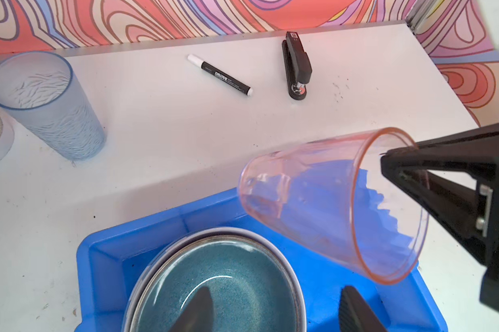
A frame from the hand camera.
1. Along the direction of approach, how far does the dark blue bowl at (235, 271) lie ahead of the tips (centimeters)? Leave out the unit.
14.8
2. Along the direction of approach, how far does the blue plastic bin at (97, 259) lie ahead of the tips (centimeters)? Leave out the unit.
15.4
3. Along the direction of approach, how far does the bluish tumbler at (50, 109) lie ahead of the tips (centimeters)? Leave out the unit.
23.8
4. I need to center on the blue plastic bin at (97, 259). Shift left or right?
left
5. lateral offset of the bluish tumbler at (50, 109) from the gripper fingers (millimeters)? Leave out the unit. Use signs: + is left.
+256
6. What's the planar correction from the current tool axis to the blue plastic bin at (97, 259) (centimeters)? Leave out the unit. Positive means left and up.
(+19.4, -14.6)
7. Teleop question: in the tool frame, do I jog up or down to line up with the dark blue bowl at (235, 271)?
down
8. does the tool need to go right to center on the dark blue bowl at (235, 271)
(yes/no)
No
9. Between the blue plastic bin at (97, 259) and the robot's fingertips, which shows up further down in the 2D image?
The robot's fingertips
